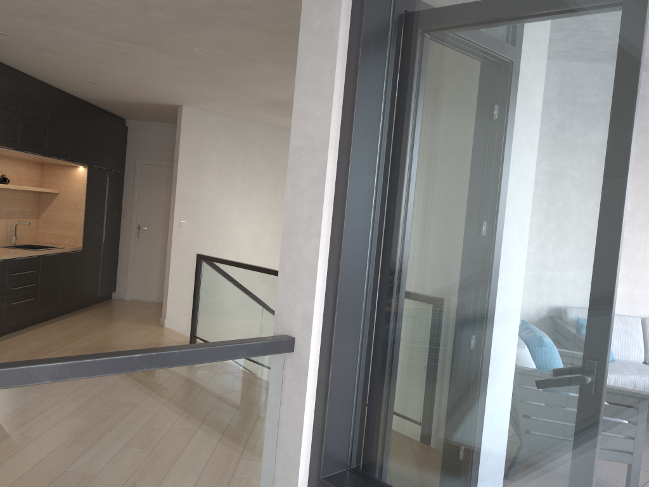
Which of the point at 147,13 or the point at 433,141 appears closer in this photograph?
the point at 433,141

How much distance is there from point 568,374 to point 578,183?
47 cm

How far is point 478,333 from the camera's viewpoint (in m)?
1.58

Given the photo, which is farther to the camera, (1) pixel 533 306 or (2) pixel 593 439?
(1) pixel 533 306

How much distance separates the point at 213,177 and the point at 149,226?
1.87 metres

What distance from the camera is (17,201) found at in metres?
6.75

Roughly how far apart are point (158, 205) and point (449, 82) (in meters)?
7.33

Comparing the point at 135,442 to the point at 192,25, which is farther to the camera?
the point at 192,25

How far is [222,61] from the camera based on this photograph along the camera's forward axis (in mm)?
4566

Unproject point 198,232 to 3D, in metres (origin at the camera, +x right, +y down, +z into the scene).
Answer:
(-1.58, -0.14, 7.08)

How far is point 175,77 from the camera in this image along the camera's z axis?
5317 mm

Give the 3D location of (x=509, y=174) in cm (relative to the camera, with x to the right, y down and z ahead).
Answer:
(50, -19, 153)

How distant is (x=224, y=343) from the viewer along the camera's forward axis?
1.72m

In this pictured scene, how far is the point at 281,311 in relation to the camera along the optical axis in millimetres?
1955

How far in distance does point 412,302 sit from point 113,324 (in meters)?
5.78

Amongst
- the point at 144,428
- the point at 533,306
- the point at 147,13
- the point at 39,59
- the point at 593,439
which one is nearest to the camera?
the point at 593,439

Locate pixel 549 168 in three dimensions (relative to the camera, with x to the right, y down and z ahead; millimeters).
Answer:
(579, -194, 1450)

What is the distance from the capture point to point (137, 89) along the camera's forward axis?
603cm

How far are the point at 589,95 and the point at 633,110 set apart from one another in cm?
12

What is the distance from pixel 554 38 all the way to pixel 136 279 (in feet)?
25.9

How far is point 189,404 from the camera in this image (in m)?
1.66

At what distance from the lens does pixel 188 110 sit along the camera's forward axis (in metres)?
6.82

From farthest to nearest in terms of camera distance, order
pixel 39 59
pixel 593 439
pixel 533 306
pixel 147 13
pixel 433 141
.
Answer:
pixel 39 59
pixel 147 13
pixel 433 141
pixel 533 306
pixel 593 439
